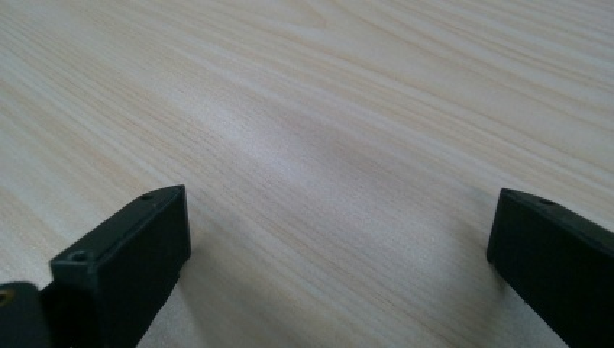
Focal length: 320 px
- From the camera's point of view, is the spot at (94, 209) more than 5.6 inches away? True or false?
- false
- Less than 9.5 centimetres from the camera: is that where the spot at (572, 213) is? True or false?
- true
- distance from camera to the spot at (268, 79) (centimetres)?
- 13 centimetres
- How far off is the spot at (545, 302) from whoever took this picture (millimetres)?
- 68 millimetres
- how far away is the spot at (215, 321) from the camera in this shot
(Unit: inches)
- 4 inches
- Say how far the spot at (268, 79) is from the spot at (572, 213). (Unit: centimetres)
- 11 centimetres
